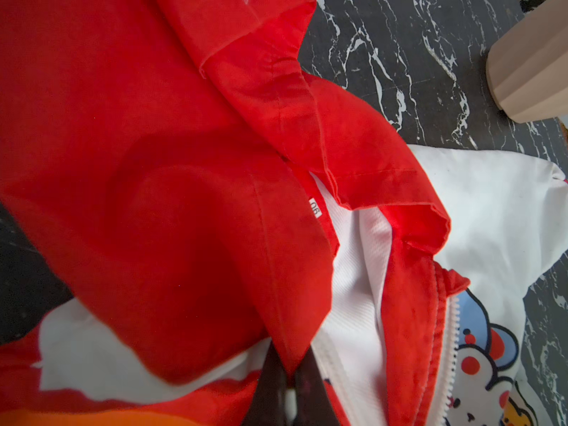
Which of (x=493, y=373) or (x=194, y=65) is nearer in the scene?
(x=194, y=65)

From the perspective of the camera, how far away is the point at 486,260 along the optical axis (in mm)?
210

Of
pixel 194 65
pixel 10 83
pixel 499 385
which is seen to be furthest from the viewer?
pixel 499 385

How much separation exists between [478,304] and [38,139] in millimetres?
294

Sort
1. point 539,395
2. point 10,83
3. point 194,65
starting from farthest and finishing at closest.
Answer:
point 539,395
point 194,65
point 10,83

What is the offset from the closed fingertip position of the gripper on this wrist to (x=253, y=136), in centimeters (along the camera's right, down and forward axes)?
(-2.1, -9.0, 3.9)

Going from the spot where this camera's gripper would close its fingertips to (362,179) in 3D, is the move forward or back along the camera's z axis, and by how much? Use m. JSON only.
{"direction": "forward", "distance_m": 0.044}

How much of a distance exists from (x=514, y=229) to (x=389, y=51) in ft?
0.69

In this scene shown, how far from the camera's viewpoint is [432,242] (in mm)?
149

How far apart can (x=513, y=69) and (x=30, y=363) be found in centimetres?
44.6

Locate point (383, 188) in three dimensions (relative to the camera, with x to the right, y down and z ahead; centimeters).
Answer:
(5.8, -1.4, 13.7)

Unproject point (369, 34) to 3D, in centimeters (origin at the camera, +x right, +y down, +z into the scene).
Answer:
(8.0, -15.5, 21.6)

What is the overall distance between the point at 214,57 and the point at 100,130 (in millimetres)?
65

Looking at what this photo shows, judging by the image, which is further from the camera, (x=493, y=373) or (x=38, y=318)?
(x=493, y=373)

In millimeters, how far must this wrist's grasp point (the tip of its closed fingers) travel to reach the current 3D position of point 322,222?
69

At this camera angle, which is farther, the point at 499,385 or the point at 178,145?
the point at 499,385

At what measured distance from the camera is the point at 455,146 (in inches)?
9.70

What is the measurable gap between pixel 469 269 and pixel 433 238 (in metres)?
0.09

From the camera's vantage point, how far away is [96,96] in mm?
116

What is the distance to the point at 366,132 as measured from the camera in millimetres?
140

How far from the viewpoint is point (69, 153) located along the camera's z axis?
10.9 cm

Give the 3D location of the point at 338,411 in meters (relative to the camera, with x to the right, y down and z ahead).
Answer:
(0.027, 0.090, 0.117)

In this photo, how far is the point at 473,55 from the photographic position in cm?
28.5

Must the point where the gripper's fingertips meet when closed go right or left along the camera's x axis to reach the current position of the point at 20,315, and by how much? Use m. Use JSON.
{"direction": "left", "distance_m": 0.120}

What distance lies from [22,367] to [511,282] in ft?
1.08

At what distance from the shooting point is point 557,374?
27.4 cm

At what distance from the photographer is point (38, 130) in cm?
10.4
